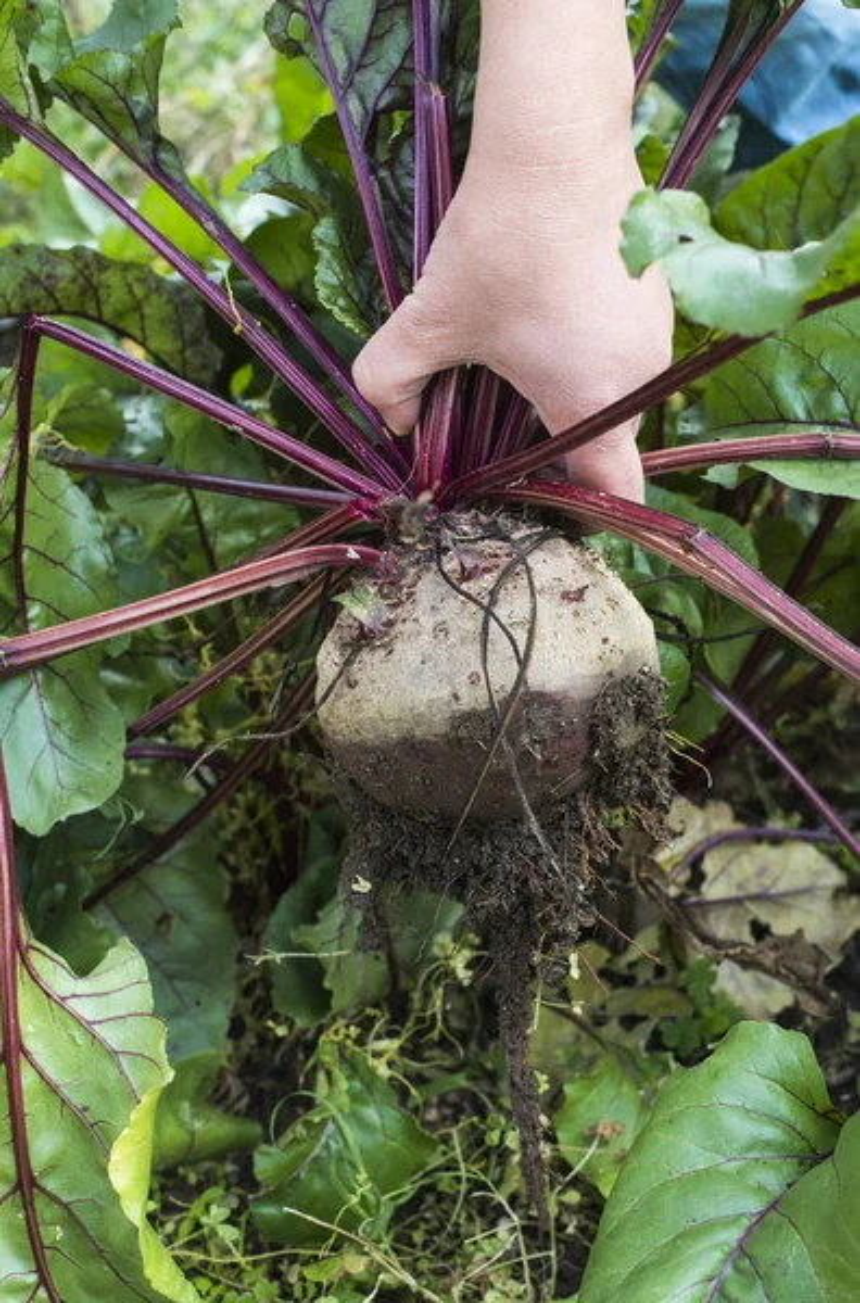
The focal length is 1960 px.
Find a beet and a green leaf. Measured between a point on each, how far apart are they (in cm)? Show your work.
Beet: pixel (494, 748), depth ≈ 51.2 cm
Green leaf: pixel (183, 941), depth ≈ 66.6 cm
Offset in the image plane ≈ 12.4 cm
Depth offset = 66.6 - 51.2 = 15.4 cm
Straight-line distance = √(offset in the image plane² + depth offset²) = √(12.4² + 15.4²) = 19.8 cm
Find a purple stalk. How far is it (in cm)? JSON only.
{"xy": [450, 381], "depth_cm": 55.1}
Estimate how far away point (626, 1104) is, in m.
0.627
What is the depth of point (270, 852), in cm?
72.0
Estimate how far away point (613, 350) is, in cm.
50.9
